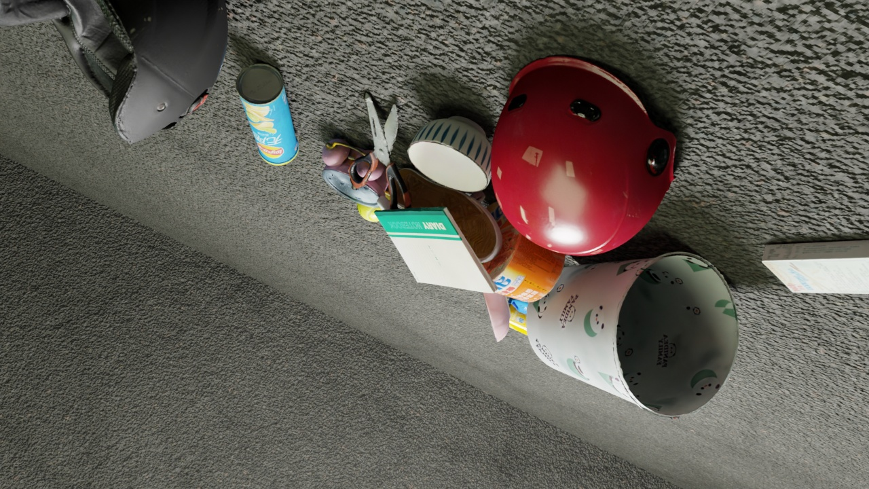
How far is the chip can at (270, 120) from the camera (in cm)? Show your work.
Edge pixels: (253, 64), (287, 164)
Physical size across the view ≈ 17.1 cm
Apparent size = √((287 - 253)² + (164 - 64)²) = 106 px
Focal length ≈ 620 px
Depth = focal length × physical size / apparent size = 620 × 17.1 / 106 = 100.0 cm
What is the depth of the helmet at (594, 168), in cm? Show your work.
Edge pixels: (580, 59), (580, 256)
Physical size across the view ≈ 22.2 cm
Apparent size = 256 - 59 = 197 px
Depth = focal length × physical size / apparent size = 620 × 22.2 / 197 = 69.9 cm
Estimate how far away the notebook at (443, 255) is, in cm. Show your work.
Edge pixels: (376, 212), (494, 292)
Physical size across the view ≈ 21.8 cm
Apparent size = √((494 - 376)² + (292 - 212)²) = 143 px
Depth = focal length × physical size / apparent size = 620 × 21.8 / 143 = 94.5 cm
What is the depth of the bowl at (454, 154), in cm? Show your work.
Edge pixels: (408, 154), (490, 154)
Physical size across the view ≈ 11.1 cm
Apparent size = 490 - 408 = 82 px
Depth = focal length × physical size / apparent size = 620 × 11.1 / 82 = 83.9 cm
